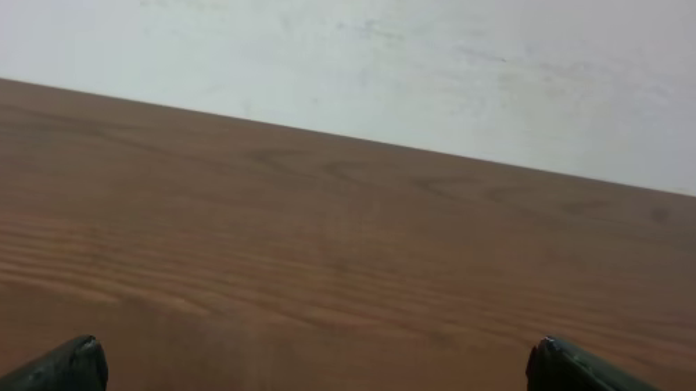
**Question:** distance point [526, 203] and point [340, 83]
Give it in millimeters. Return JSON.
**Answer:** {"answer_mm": 270}

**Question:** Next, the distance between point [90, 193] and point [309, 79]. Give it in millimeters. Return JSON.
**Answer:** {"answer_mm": 287}

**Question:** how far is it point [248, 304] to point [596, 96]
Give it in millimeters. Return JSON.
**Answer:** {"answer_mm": 532}

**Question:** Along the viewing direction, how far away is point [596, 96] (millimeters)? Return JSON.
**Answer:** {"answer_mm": 607}

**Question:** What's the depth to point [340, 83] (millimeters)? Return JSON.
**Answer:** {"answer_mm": 563}

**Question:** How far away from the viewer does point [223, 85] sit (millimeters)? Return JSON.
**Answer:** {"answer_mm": 550}

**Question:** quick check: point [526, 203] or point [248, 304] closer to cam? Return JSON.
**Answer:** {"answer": "point [248, 304]"}

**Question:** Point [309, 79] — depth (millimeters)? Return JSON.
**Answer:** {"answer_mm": 557}

